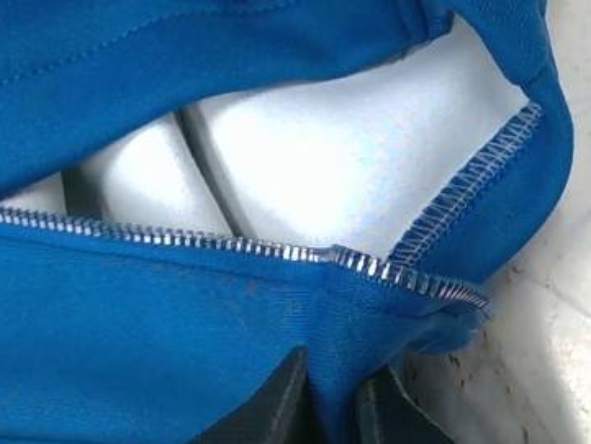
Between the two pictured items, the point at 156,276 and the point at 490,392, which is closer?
the point at 156,276

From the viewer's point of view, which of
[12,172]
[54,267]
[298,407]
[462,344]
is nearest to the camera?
[298,407]

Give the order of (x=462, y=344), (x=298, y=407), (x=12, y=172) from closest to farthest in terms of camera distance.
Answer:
(x=298, y=407)
(x=462, y=344)
(x=12, y=172)

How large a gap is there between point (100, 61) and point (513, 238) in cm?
12.4

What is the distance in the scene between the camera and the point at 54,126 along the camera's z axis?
0.19 m

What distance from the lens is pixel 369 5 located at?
0.599 feet

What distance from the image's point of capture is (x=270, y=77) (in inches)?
7.48

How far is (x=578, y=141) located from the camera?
0.18m

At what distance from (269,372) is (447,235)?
0.05m

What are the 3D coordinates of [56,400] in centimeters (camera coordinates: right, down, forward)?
(-5.9, 4.4, 16.3)

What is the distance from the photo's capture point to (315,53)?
0.613ft

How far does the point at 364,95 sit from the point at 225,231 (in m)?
0.06

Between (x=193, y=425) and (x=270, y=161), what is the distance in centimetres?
8.2

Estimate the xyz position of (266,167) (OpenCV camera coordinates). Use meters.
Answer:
(-0.009, -0.016, 0.200)

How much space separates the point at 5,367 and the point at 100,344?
25mm

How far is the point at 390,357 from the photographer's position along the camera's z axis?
0.412 feet

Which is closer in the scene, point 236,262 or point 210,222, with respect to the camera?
point 236,262

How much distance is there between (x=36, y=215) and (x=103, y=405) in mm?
51

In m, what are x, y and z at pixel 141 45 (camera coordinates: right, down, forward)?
(-0.043, -0.049, 0.192)

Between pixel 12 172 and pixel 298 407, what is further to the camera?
pixel 12 172

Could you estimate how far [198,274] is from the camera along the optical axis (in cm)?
16.0

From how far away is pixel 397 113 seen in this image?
0.19m

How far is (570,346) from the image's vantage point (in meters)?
0.19
